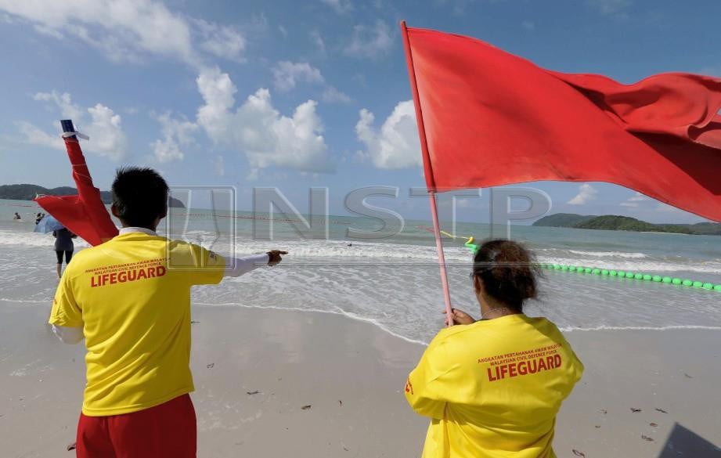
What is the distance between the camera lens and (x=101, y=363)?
1.79 m

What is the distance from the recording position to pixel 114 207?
6.09 ft

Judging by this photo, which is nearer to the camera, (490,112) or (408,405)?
(490,112)

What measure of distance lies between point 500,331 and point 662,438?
3.58m

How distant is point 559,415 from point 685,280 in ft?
41.0

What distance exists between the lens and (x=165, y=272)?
1.77 meters

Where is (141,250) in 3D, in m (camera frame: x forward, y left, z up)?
(1.75, 1.02, -0.10)

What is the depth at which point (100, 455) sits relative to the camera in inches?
69.5

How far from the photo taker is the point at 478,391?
1396mm

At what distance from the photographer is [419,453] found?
3266 mm

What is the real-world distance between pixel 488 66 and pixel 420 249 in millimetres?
18927

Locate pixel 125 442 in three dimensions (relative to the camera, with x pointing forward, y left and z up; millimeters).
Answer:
(1734, 1075, -978)

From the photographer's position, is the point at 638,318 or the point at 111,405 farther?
the point at 638,318

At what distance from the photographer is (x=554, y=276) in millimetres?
13266

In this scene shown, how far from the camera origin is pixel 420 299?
343 inches

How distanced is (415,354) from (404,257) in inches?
471

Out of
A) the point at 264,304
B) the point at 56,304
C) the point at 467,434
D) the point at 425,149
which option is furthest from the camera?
the point at 264,304

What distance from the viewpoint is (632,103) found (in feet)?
7.05

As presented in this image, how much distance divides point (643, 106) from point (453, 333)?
1.75m

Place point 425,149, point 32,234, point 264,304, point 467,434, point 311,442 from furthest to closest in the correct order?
point 32,234
point 264,304
point 311,442
point 425,149
point 467,434

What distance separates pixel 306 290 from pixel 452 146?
733cm

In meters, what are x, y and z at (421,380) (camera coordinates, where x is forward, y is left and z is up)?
(1.53, -0.25, -0.61)

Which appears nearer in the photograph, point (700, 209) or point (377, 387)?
point (700, 209)
